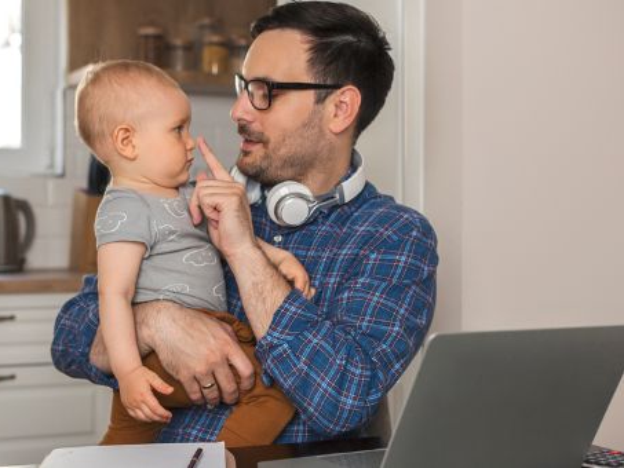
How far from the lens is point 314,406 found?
1571 mm

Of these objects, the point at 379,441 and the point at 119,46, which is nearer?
the point at 379,441

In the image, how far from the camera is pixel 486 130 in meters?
2.13

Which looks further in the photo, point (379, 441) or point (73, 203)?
point (73, 203)

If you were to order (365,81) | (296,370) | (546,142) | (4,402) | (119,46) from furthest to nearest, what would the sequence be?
(119,46) > (4,402) > (546,142) > (365,81) > (296,370)

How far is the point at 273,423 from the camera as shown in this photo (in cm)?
163

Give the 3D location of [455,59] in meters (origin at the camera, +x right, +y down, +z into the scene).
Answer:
(0.25, -0.31, 2.12)

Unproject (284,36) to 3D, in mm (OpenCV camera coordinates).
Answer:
(-43, -303, 1802)

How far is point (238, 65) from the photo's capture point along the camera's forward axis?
3744 mm

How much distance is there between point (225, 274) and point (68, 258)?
1.99m

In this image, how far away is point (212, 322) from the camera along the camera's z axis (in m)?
1.61

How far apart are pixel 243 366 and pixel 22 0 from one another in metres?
2.43

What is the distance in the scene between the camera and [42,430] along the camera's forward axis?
3.14 m

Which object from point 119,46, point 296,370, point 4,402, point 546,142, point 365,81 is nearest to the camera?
point 296,370

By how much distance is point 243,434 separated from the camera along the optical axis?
161cm

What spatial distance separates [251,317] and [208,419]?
0.19 meters

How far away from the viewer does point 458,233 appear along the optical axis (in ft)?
6.99

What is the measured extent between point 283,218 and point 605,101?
0.82m

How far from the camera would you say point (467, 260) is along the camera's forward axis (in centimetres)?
214

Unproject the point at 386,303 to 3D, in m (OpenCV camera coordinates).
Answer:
(0.10, 0.10, 1.66)

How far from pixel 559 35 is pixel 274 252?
0.82 metres

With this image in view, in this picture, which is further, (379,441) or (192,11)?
(192,11)

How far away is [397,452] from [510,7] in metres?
1.23
